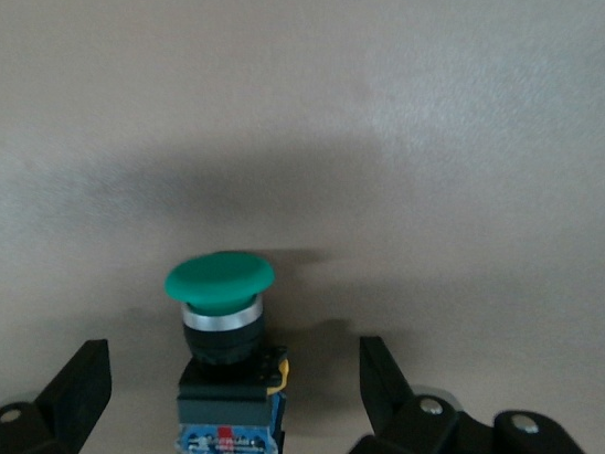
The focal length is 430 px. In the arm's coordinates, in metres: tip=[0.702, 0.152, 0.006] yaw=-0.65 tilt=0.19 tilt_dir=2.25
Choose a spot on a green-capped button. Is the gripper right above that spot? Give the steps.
Green-capped button: at (220, 283)
Spot straight below the gripper: (235, 346)
Gap right in the image ≈ 0.000 m
Gap up in the image ≈ 0.029 m
Image right, in the arm's axes = (cos(yaw), sin(yaw)) = (cos(-0.65), sin(-0.65)) = (0.796, -0.605)
Image up, in the arm's axes = (-sin(yaw), cos(yaw)) = (0.605, 0.796)
Move = gap right * image right + gap up * image up = 0.000 * (0.796, -0.605) + 0.029 * (0.605, 0.796) = (0.018, 0.023) m
New position = tip + move = (0.702, 0.152) + (0.018, 0.023) = (0.720, 0.175) m
Distance to move = sqrt(0.018^2 + 0.023^2) = 0.029 m
Lined up (within 0.02 m)? 0.029 >= 0.02, so no
